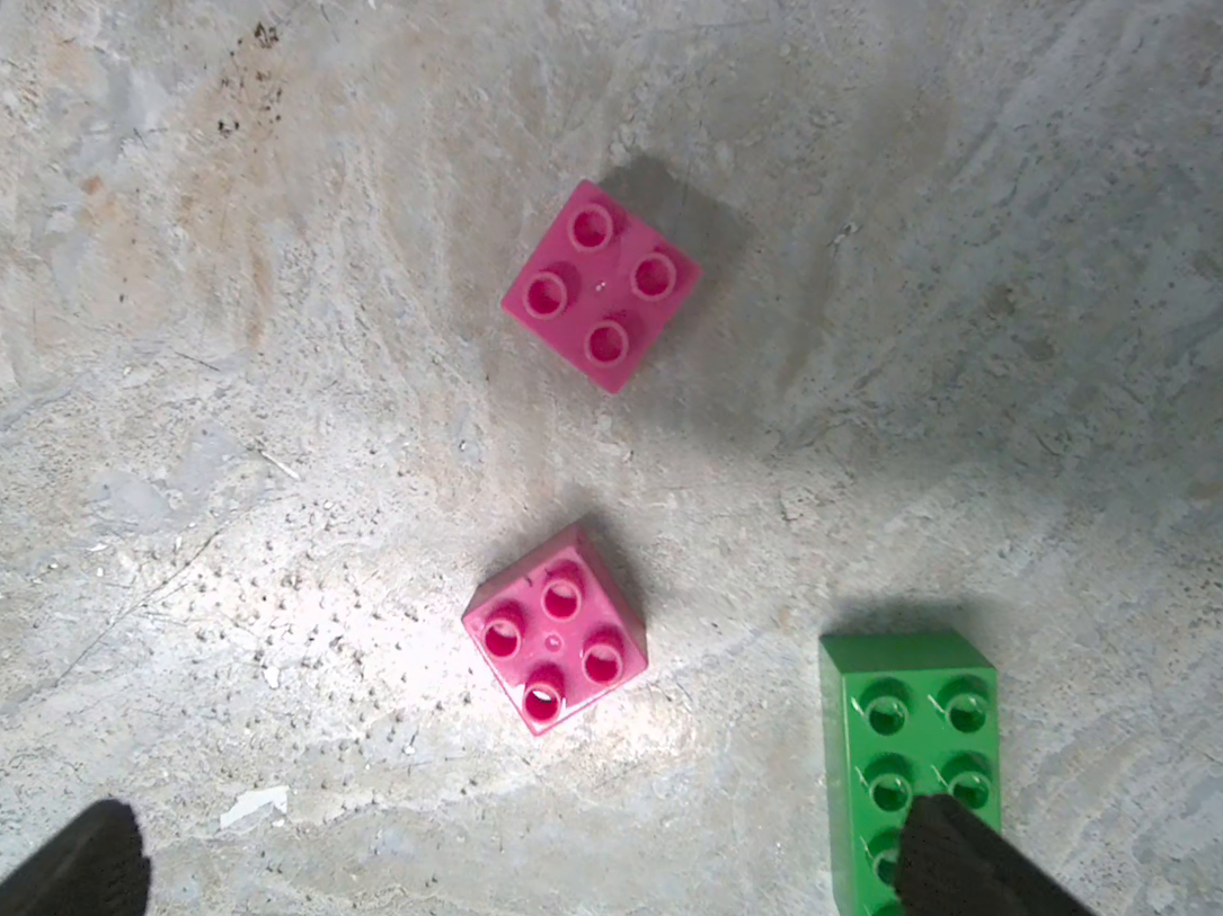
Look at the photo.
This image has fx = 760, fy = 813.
**Question:** How wide is the square pink plastic brick near [599, 292], so I know how far to open the claw?
1. 0.064 m
2. 0.016 m
3. 0.032 m
4. 0.008 m
**Answer:** 3

**Question:** How far into the scene is the square pink plastic brick near [599, 292], counting from the camera?
1. 0.163 m
2. 0.309 m
**Answer:** 1

